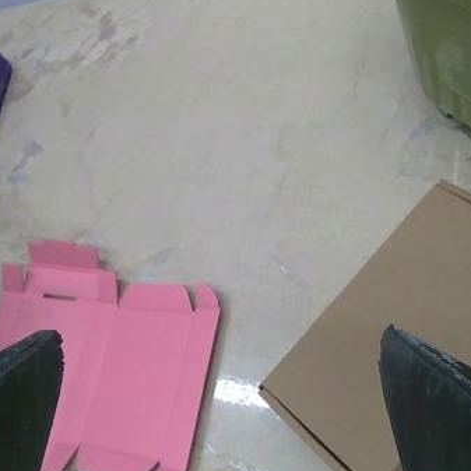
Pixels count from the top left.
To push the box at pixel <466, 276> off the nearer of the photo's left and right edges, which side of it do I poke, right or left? Left
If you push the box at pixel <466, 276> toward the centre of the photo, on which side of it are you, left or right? Right
